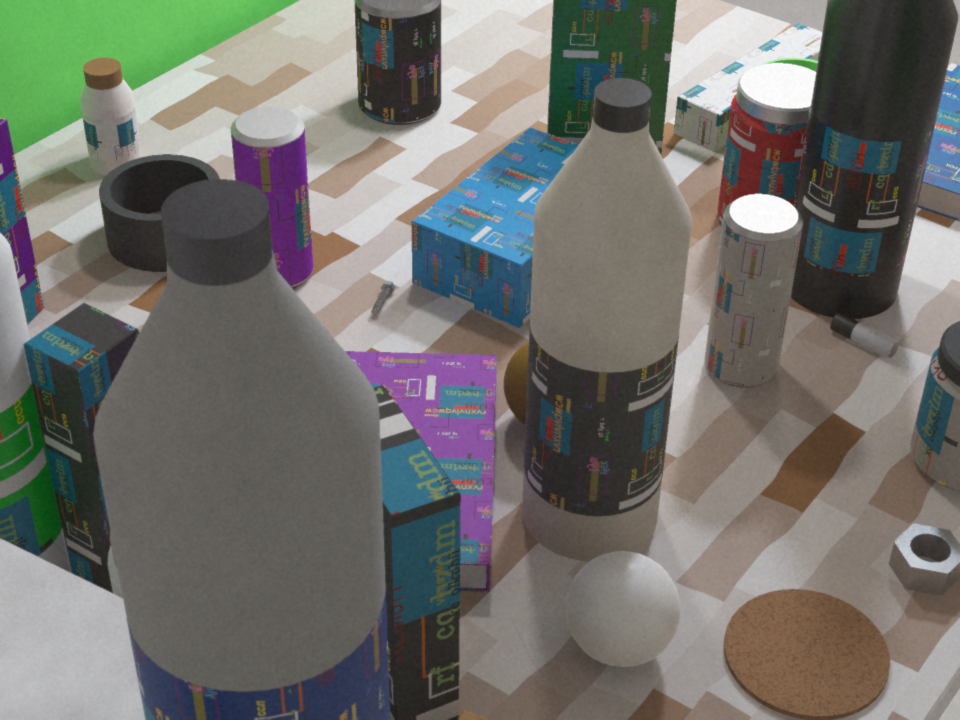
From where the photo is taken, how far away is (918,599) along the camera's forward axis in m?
0.999

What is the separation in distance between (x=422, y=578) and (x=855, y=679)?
28.3cm

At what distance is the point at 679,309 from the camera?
3.039ft

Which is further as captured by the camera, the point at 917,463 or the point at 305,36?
the point at 305,36

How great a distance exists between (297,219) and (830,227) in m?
0.389

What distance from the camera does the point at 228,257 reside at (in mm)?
447

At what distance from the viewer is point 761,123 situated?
1224mm

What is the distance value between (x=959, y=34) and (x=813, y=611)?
2.155m

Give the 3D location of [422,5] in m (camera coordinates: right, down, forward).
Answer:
(-0.048, -0.297, 1.361)

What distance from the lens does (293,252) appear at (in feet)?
3.978

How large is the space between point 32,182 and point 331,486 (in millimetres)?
942

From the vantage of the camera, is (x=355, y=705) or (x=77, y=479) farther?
(x=77, y=479)

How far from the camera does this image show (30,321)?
3.932 feet

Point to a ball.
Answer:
[623, 609]

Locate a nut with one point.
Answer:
[923, 570]

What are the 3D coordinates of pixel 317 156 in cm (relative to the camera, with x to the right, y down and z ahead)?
(-13.8, -17.3, 138.1)

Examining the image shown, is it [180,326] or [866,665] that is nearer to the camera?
[180,326]

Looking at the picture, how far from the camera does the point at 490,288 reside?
1.196 meters

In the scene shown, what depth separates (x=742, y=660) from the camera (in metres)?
0.954
